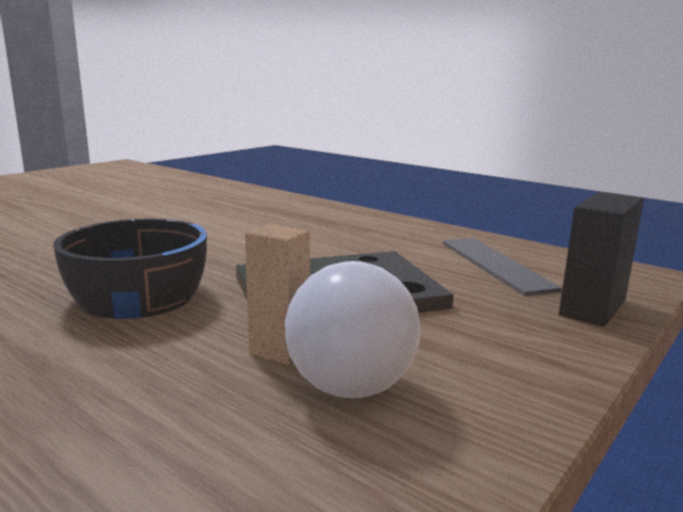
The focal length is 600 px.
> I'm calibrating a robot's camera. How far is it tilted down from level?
18°
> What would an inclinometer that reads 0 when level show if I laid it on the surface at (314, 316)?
62°
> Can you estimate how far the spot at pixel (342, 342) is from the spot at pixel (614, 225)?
202 millimetres
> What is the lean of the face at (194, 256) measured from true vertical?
3°
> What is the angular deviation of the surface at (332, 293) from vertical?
53°
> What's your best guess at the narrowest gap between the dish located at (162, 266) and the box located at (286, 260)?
69 millimetres
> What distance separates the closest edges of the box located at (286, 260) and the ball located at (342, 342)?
6 millimetres
